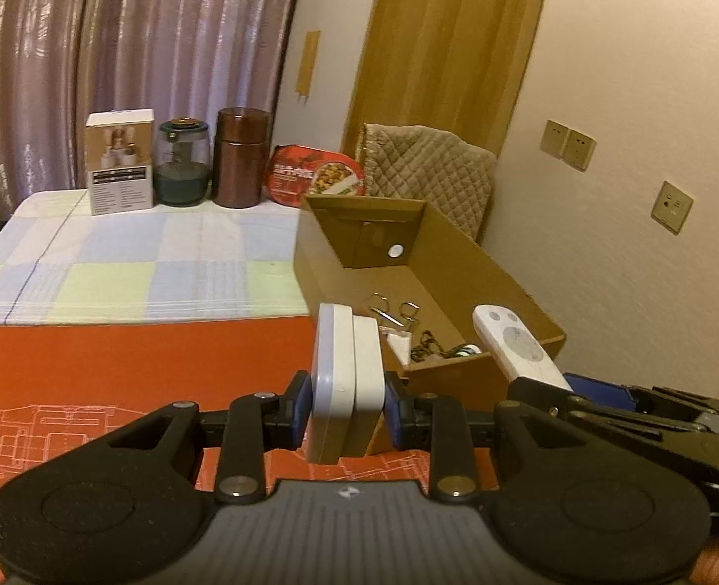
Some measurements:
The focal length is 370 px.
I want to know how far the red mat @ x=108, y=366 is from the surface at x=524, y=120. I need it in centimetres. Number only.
112.0
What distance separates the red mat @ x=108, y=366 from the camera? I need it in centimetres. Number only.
35.1
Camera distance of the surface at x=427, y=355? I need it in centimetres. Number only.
46.7
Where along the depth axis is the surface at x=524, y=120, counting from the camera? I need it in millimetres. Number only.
924
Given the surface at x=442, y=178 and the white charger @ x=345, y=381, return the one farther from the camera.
surface at x=442, y=178
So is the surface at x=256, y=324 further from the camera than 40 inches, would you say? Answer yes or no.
No
